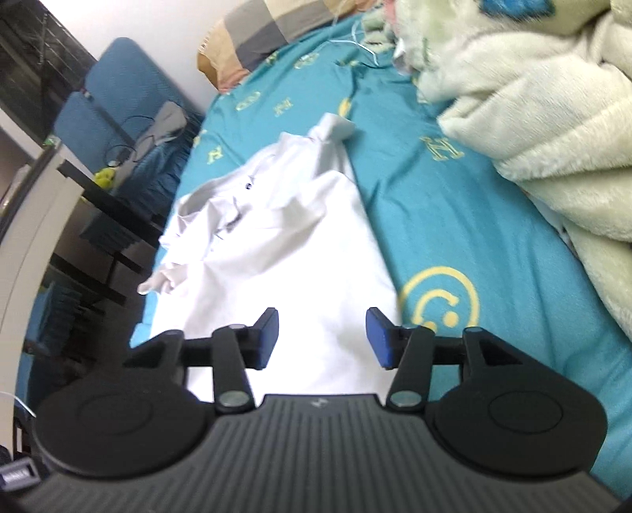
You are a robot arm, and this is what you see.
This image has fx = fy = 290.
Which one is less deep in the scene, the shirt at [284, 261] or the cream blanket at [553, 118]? the cream blanket
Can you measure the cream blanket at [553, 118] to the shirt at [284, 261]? 26.1 cm
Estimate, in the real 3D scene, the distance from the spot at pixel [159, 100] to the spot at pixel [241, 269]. 125.9 cm
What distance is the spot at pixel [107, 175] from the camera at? 103.3 cm
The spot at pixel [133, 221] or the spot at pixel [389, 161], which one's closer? the spot at pixel [389, 161]
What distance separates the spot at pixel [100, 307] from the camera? 149.8 cm
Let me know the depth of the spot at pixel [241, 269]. 30.0 cm
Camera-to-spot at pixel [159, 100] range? 110.1 cm
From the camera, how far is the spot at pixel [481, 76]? 16.7 cm
